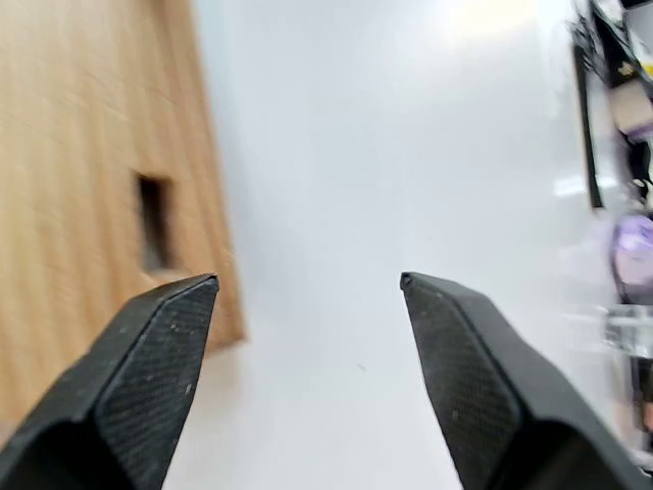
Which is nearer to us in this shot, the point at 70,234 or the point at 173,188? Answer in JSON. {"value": "point at 70,234"}
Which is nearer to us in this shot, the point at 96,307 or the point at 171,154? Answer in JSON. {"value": "point at 96,307"}
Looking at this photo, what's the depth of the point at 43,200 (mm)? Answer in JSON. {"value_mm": 98}
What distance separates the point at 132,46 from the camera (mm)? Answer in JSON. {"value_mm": 117}
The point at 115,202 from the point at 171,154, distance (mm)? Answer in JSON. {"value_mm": 29}
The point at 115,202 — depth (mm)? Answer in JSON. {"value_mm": 111}
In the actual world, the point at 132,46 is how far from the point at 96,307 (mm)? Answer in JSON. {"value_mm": 98}
